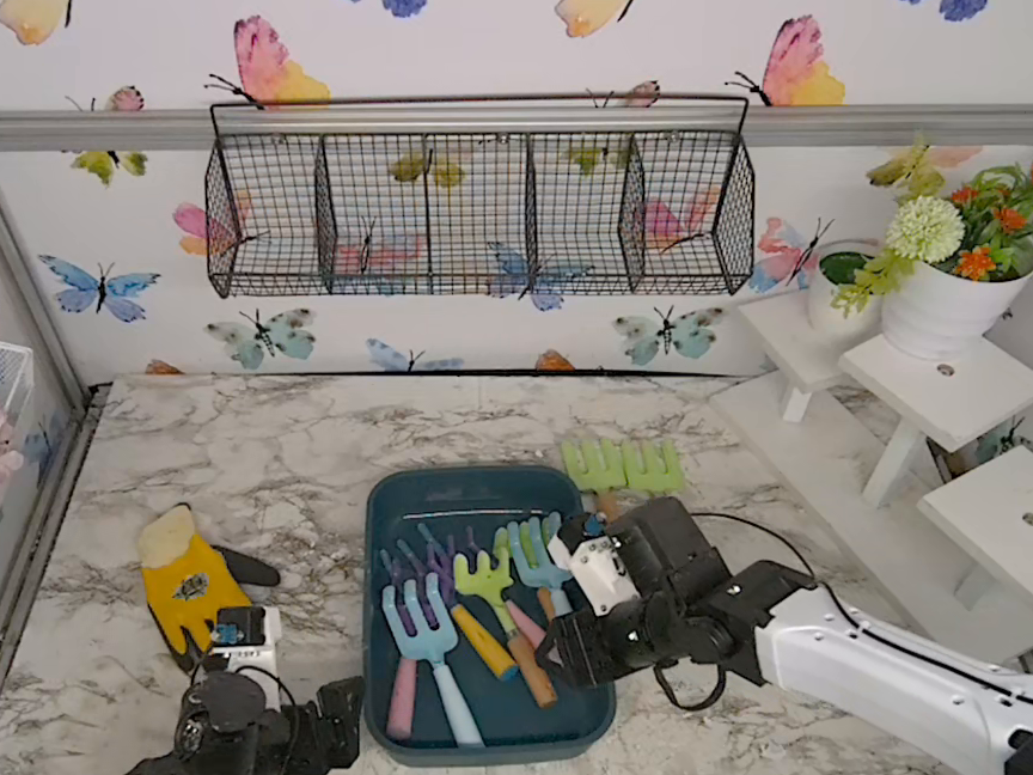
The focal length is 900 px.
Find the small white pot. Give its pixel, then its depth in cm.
(855, 322), 102.4 cm
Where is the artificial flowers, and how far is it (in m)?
(988, 229), 0.843 m
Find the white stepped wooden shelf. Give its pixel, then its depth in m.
(978, 549), 0.882 m
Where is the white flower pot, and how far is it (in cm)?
(941, 312), 89.4 cm
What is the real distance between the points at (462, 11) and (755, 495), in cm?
65.2
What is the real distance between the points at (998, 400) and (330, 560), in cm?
74.1
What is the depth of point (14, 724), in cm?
93.8
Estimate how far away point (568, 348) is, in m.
1.253
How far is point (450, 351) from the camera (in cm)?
126.2
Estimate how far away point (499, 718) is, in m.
0.928
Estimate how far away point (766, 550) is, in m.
1.080
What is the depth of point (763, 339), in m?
1.078
